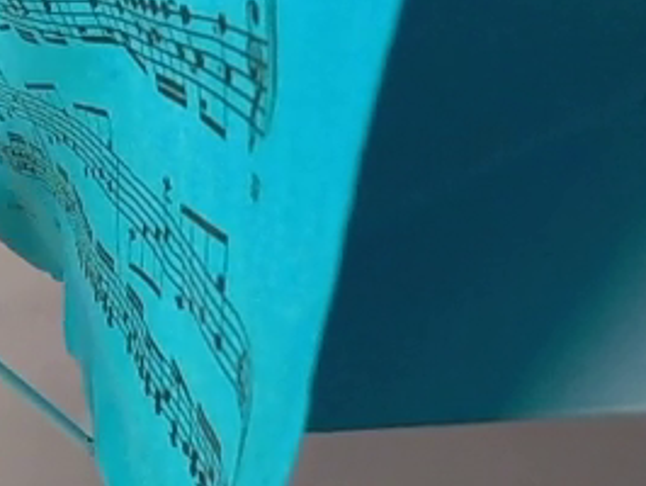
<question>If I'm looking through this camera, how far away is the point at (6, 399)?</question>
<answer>approximately 63 cm</answer>
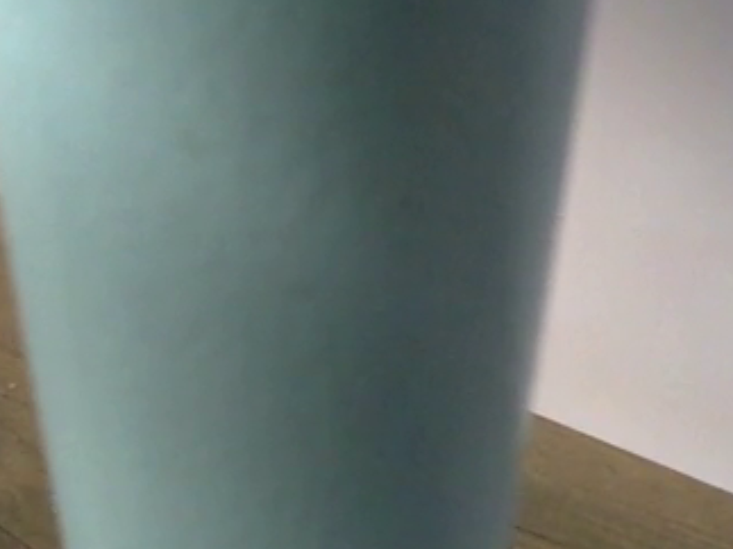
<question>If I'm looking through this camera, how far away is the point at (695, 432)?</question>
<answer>approximately 47 cm</answer>
